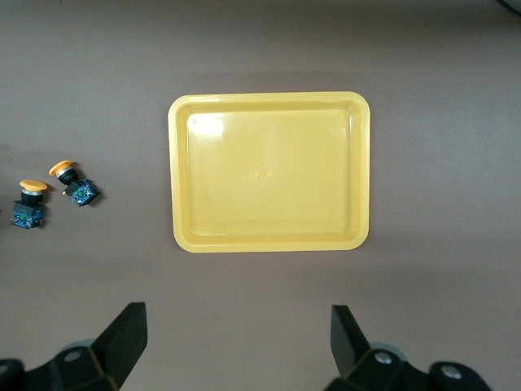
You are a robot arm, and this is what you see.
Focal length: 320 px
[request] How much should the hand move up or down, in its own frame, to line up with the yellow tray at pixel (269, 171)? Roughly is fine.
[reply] up by 2 in
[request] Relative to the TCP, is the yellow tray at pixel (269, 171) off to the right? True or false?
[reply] true
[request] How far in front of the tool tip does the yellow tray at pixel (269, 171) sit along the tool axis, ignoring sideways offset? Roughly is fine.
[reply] 16 in
